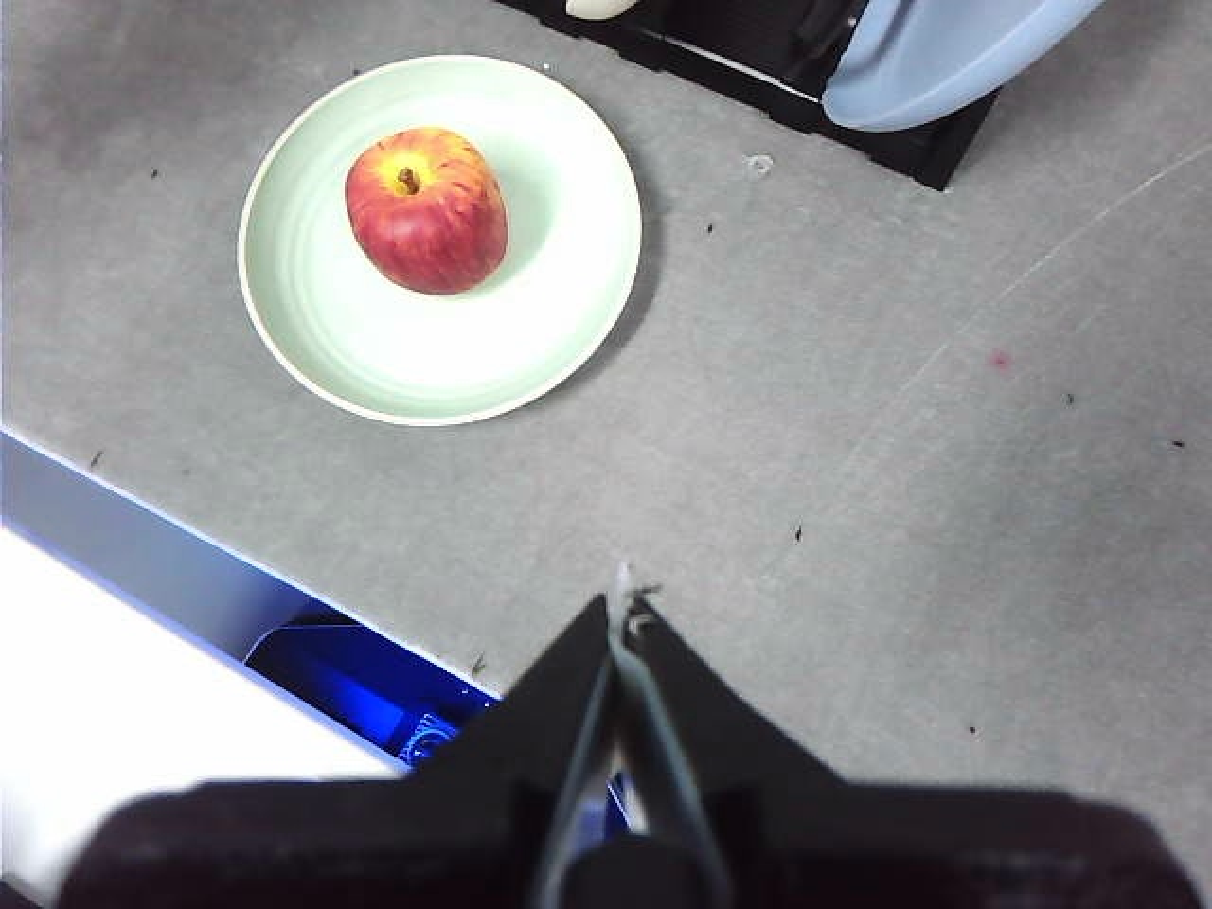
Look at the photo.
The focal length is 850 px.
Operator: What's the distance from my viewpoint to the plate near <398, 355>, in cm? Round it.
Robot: Approx. 43 cm
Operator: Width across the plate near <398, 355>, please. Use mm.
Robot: Approx. 197 mm
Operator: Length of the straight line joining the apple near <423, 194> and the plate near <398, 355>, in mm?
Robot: Approx. 87 mm
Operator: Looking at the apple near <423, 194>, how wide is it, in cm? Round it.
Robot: Approx. 7 cm
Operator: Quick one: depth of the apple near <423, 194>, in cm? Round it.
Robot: Approx. 38 cm
